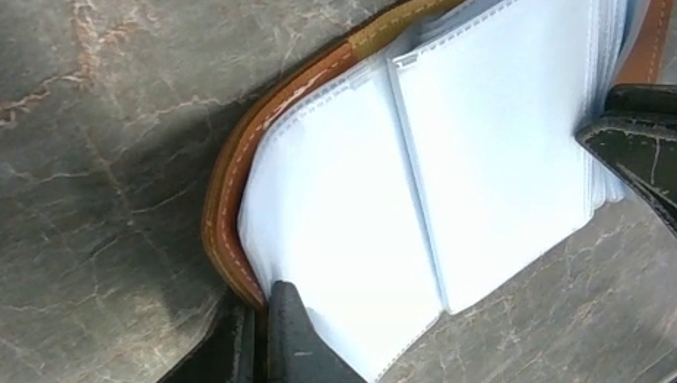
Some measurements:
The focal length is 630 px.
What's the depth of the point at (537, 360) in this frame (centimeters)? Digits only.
28
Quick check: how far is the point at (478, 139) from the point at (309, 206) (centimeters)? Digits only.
5
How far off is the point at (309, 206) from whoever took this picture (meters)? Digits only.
0.15
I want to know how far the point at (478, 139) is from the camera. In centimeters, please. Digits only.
16
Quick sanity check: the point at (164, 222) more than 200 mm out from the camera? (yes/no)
No
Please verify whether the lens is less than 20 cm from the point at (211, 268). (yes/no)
Yes
